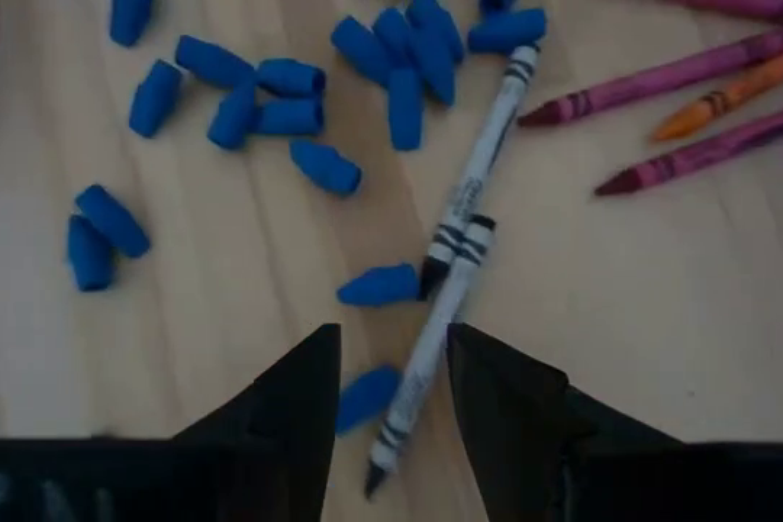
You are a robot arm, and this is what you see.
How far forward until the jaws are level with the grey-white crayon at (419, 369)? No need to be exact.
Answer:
27 millimeters
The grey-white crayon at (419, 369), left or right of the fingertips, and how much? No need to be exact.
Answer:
right 7 millimeters
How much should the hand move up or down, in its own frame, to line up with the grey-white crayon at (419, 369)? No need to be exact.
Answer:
down 23 millimeters
